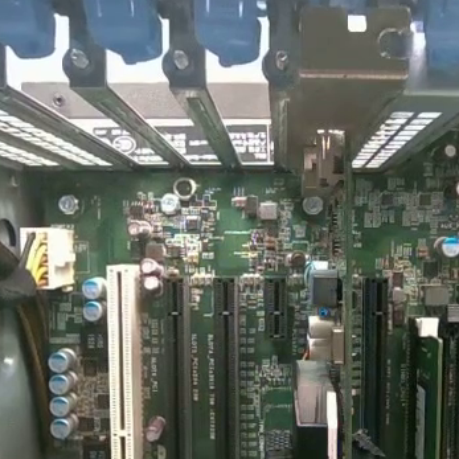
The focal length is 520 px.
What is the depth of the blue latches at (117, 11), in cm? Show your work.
Real span: about 1.2 cm
Endpoints: (86, 15), (155, 7)
Span in pixels = sqrt((155 - 86)^2 + (15 - 7)^2) = 69 px
Distance from the camera = focal length * real span / span in pixels = 520 * 1.2 / 69 = 9.0 cm
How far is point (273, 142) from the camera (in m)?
0.166
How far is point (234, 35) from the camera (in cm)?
9.6
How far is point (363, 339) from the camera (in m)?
0.217
